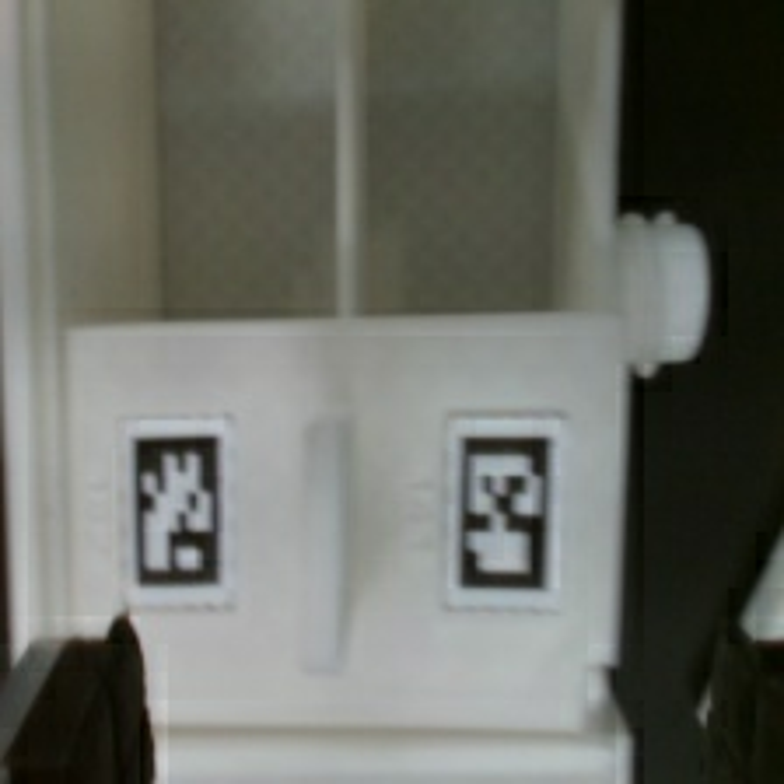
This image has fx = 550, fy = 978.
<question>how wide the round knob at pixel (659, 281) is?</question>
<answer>2.2 centimetres</answer>
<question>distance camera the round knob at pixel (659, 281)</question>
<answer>13.5 centimetres</answer>
